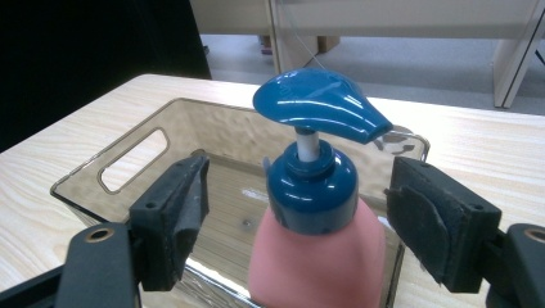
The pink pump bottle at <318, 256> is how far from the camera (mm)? That's 113mm.
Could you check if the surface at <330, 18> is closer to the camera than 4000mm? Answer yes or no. yes
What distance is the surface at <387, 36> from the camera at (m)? The surface at <387, 36> sits about 1.407m away.
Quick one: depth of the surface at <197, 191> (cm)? Its depth is about 8.8cm.
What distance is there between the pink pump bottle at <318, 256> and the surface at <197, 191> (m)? About 0.057m apart.
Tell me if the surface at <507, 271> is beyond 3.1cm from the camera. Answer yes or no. yes
